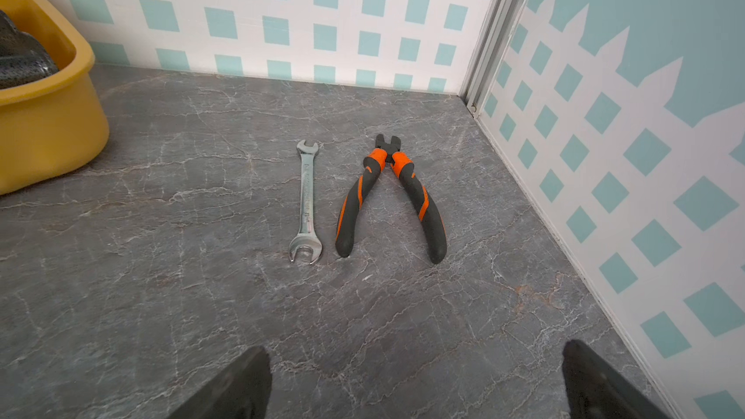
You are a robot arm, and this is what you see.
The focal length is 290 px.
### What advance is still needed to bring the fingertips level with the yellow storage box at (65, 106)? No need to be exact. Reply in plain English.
That'd be 0.14 m.

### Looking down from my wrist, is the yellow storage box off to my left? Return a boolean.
true

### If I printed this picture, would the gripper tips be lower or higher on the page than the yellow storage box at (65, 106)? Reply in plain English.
The gripper tips are lower in the picture.

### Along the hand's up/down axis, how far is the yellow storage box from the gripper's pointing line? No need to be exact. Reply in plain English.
Shift 0.05 m up to line up.

